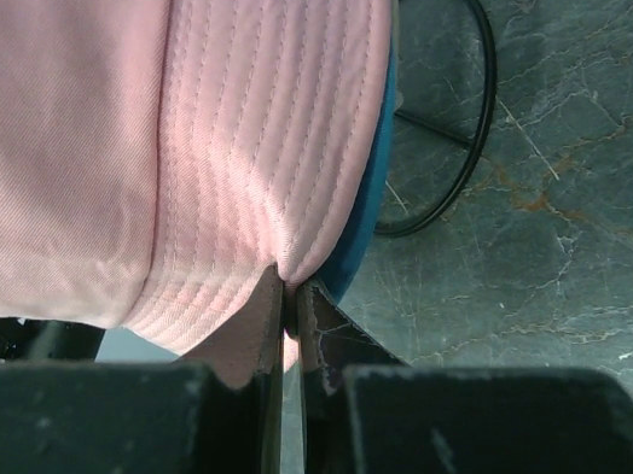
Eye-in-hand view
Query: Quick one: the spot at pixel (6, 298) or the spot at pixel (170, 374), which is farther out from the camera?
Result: The spot at pixel (6, 298) is farther.
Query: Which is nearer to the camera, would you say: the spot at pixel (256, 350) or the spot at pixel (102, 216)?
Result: It's the spot at pixel (256, 350).
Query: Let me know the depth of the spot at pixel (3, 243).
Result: Roughly 14.9 cm from the viewpoint.
